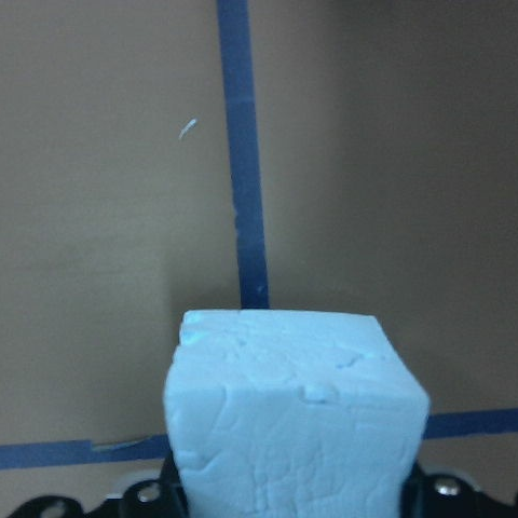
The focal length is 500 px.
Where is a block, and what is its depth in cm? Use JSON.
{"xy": [297, 410], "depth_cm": 11.5}
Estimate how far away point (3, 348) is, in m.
0.181
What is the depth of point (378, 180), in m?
0.171
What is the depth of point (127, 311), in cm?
17.9
